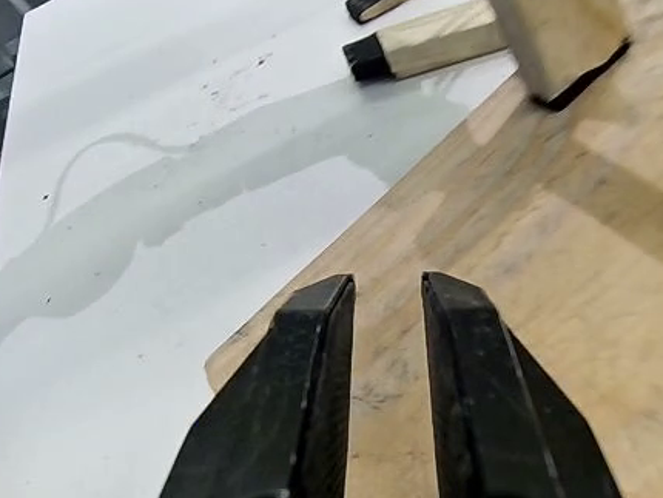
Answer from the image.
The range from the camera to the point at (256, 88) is 37 cm.
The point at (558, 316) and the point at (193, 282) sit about 21 cm from each other.
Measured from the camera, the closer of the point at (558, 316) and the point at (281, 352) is the point at (281, 352).
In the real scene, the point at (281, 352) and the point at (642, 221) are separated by 11 cm, point to point.
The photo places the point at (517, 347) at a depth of 7 cm.
